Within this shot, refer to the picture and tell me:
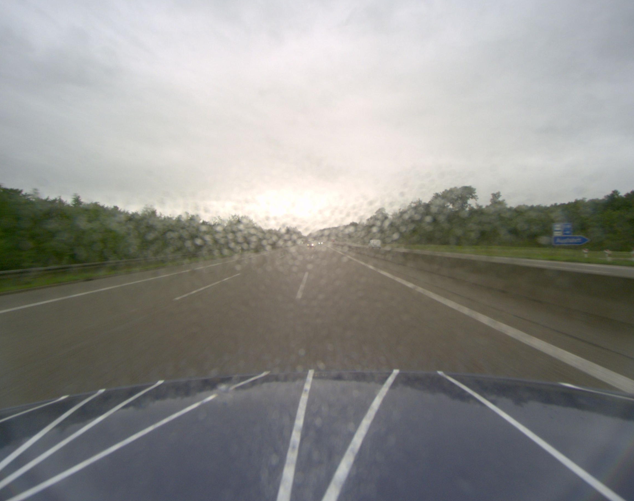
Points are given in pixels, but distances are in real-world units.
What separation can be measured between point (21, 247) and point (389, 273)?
65.3 feet

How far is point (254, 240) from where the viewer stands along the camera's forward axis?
2459 inches

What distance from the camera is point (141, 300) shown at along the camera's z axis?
777 cm

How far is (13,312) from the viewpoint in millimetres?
6740

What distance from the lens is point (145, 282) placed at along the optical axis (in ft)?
37.9

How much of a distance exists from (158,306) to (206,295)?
1.56 meters

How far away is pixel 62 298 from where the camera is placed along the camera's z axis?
27.7 ft

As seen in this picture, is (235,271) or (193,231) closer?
(235,271)

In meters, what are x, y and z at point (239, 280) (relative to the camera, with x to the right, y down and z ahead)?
(-3.55, 1.36, 11.37)

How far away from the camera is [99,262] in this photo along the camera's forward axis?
58.5 feet

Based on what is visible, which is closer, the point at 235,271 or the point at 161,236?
the point at 235,271

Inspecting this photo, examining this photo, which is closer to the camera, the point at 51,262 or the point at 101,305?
the point at 101,305

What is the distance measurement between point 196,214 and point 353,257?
918 inches

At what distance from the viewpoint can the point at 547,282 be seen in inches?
231

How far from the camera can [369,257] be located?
79.9 ft

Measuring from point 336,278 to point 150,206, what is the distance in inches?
875

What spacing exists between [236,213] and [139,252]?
103ft

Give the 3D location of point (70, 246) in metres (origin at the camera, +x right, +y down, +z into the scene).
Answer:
(-16.23, -0.25, 16.15)

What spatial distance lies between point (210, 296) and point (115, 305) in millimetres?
2584

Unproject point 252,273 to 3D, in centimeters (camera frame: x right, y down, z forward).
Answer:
(-370, 127, 1413)

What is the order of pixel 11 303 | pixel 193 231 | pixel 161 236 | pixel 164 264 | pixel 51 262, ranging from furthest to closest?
pixel 193 231 > pixel 161 236 > pixel 164 264 > pixel 51 262 > pixel 11 303

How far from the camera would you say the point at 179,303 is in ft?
24.0

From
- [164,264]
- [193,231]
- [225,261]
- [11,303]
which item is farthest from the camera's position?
[193,231]
